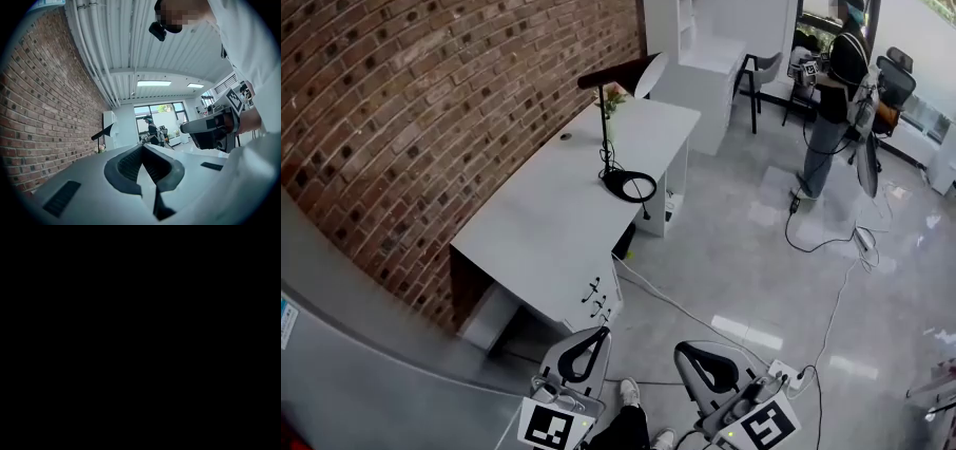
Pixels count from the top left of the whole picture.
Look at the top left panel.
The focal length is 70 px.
- distance camera the point at (142, 53)
- 136 centimeters.
- Depth order question: does the point at (107, 87) come after the lamp seen at (101, 132) going away from the camera? Reply YES or NO.
- YES
- For this image, determine the depth of the point at (129, 139).
- That's 288 centimeters.
- Say the depth of the point at (165, 112).
- Approximately 392 centimeters.
- Answer this for the image: the point at (79, 117) closer to the camera than the point at (188, 68)? Reply YES or NO.
- YES
- How far off is the point at (171, 63) from whoever took this picture?
- Somewhere near 172 centimeters.
